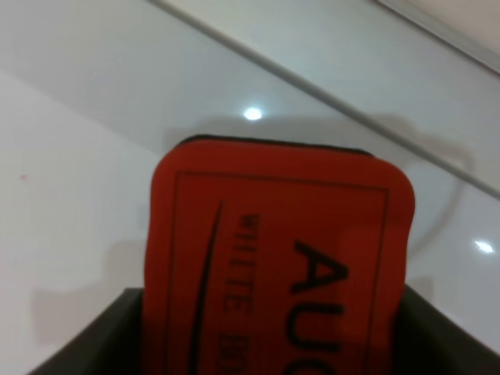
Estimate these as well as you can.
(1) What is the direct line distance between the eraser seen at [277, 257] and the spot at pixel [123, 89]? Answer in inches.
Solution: 5.3 inches
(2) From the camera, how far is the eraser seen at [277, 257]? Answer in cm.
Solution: 9.5 centimeters
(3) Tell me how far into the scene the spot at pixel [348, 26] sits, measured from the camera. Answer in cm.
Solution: 20.0 centimeters
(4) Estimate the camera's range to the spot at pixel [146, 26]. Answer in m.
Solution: 0.197 meters
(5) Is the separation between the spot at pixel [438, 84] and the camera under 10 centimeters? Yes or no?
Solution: no
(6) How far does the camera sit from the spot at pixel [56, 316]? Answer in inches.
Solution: 8.5 inches
